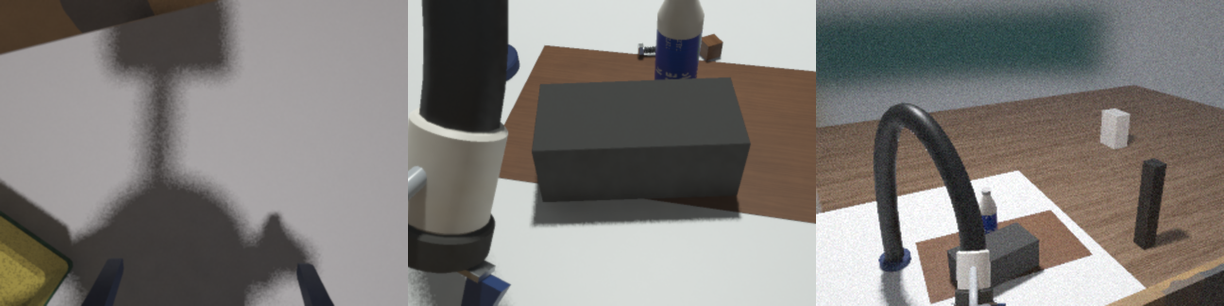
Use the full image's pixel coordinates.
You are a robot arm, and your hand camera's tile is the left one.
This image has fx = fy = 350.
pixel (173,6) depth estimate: 35.2 cm.
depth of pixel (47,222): 17.2 cm.
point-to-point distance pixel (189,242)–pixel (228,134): 5.8 cm.
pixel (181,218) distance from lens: 17.4 cm.
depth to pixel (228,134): 18.2 cm.
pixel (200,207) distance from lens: 17.5 cm.
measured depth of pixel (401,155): 18.3 cm.
